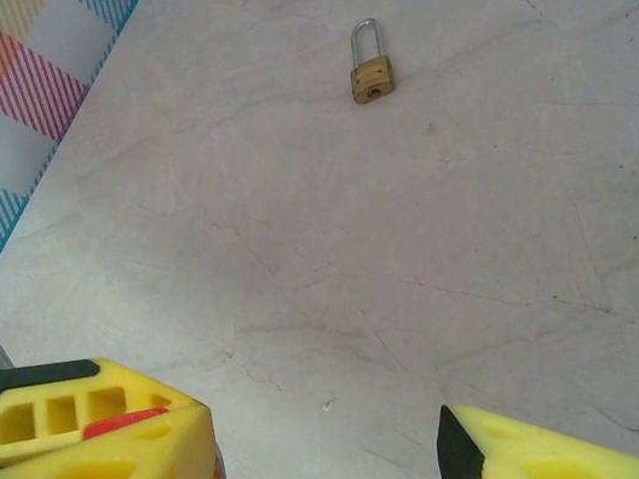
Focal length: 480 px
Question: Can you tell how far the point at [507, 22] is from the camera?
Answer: About 31.0 centimetres.

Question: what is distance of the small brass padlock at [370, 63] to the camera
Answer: About 34.5 centimetres.

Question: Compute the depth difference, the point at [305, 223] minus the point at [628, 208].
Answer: About 10.9 centimetres.

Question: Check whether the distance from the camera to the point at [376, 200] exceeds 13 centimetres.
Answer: Yes.

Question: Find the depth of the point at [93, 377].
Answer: About 14.5 centimetres.

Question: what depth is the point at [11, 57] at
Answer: About 58.3 centimetres.

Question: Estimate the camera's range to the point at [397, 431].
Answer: About 25.9 centimetres.

